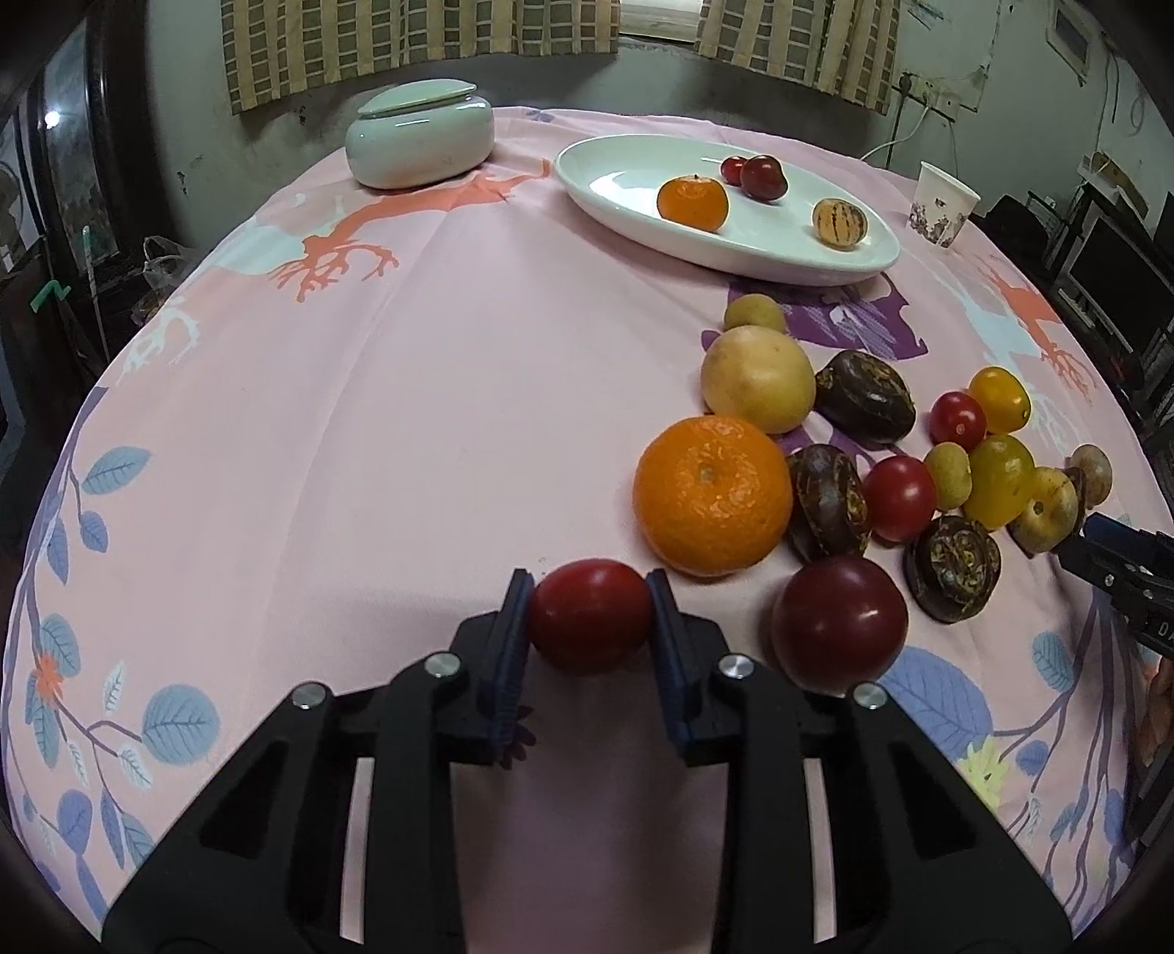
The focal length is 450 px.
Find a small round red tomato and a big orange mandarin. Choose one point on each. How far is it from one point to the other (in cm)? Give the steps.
Small round red tomato: at (588, 617), depth ≈ 9.9 cm
Big orange mandarin: at (711, 492), depth ≈ 11.1 cm
Difference in the image plane ≈ 4.2 cm
Depth difference = 11.1 - 9.9 = 1.2 cm
Straight-line distance = √(difference in the image plane² + depth difference²) = √(4.2² + 1.2²) = 4.4 cm
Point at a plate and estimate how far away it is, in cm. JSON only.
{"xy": [613, 177], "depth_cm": 30.4}
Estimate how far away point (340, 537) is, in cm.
13.1
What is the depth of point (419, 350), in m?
0.183
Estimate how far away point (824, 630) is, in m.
0.096
